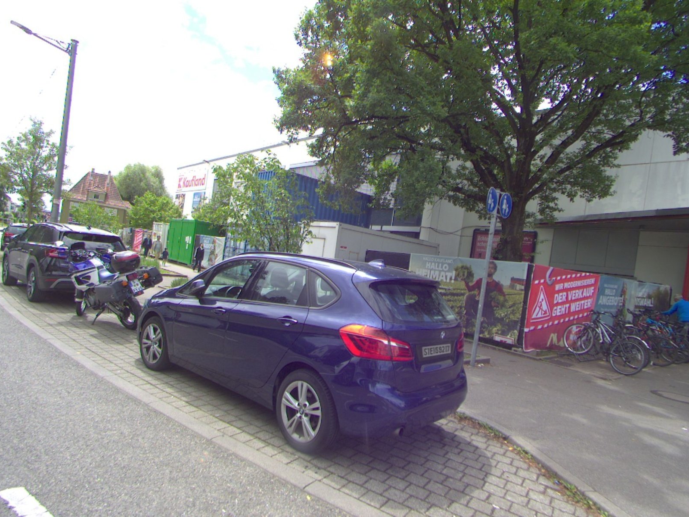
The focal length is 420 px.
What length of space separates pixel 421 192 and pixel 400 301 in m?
5.11

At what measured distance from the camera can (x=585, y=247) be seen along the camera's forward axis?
68.3 feet

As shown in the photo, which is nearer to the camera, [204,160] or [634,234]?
[634,234]

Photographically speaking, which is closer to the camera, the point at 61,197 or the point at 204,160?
the point at 61,197

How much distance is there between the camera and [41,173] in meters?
18.0

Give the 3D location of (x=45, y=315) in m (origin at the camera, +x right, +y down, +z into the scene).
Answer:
(-5.46, 1.00, 7.64)

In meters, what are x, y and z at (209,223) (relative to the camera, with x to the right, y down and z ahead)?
(-8.74, -2.13, 27.41)

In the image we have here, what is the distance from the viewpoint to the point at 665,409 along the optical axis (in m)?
6.25

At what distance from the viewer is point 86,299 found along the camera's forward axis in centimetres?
789

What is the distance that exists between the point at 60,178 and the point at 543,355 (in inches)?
725

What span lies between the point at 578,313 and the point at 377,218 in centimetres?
1765

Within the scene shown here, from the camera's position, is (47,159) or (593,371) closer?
(593,371)

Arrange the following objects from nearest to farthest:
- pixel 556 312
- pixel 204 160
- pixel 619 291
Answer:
pixel 556 312 < pixel 619 291 < pixel 204 160

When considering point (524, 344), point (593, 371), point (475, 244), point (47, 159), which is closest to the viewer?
point (593, 371)

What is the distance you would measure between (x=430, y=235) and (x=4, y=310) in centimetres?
2014

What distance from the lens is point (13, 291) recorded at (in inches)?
386

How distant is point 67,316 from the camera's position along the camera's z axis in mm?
7783

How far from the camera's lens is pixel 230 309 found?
14.1ft

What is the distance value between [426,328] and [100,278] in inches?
243

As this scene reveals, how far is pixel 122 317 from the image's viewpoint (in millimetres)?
7111

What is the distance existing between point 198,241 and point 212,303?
23142 millimetres

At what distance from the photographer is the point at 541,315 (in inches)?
392

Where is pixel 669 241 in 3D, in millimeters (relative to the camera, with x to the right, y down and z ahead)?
(13785, -687, 18300)
